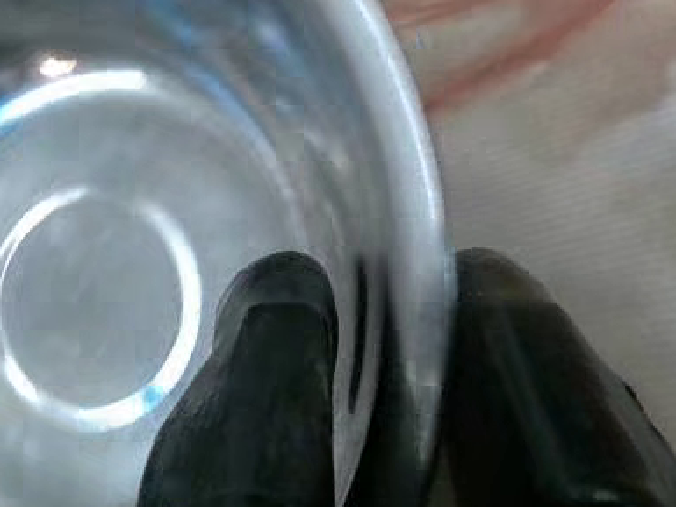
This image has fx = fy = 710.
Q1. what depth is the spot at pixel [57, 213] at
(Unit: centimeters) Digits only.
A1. 13.3

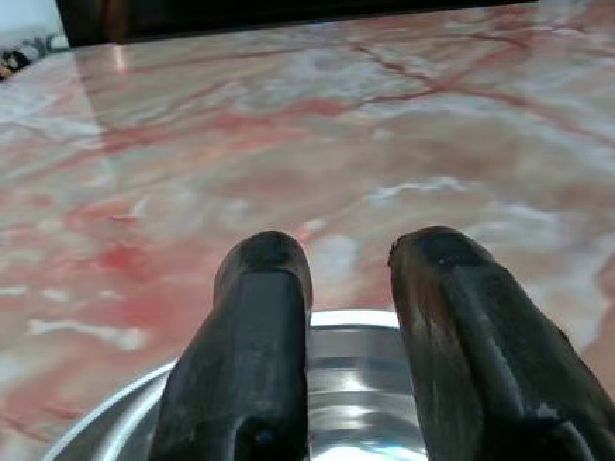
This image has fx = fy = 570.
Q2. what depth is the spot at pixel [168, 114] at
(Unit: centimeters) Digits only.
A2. 55.3

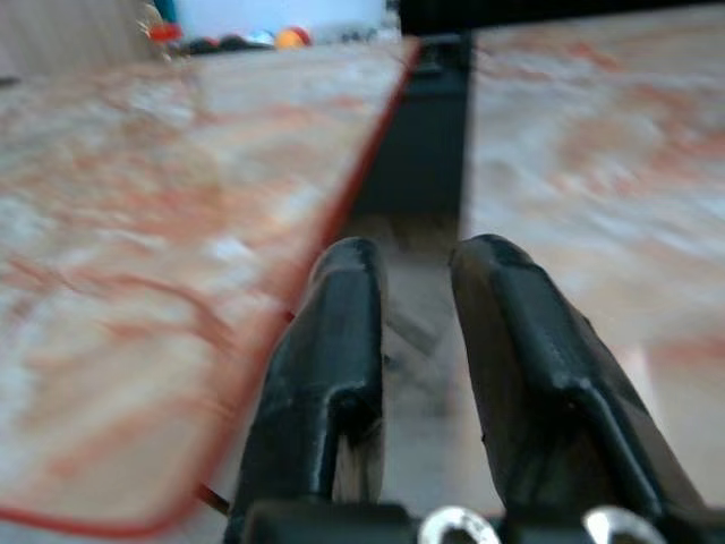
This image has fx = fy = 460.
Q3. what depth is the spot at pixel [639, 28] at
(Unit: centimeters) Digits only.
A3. 70.2

